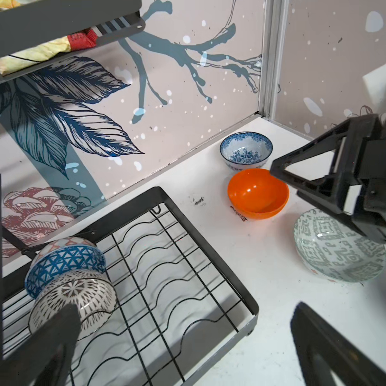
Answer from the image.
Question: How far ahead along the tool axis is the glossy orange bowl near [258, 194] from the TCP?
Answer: around 33.1 cm

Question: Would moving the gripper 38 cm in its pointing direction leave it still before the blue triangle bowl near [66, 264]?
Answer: no

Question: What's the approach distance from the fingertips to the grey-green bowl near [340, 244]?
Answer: around 22.3 cm

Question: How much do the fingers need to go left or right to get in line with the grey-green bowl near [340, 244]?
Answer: 26.5 cm to the right

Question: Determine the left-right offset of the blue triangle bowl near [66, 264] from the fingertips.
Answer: 17.7 cm to the left

